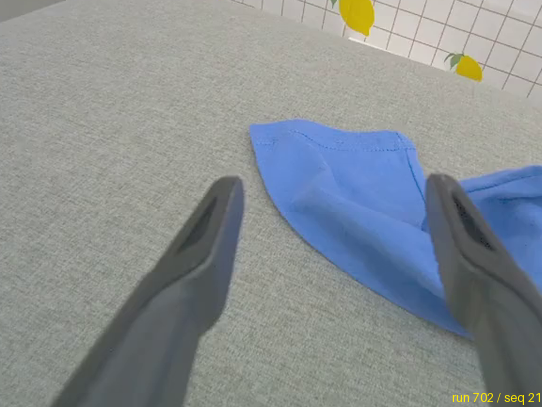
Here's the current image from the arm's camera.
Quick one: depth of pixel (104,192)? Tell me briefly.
Its depth is about 25.1 cm.
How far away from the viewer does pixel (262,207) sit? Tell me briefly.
It's roughly 24.6 cm from the lens.
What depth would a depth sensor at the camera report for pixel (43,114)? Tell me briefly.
Somewhere near 29.4 cm.
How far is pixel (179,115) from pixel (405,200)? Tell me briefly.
I'd say 15.3 cm.
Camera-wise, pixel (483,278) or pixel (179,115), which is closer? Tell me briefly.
Closer: pixel (483,278)
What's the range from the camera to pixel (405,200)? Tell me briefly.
Roughly 25.4 cm.
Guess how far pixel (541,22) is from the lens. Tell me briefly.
Looks like 75.4 cm.
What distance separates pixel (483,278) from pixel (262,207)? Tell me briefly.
About 17.1 cm, straight-line.
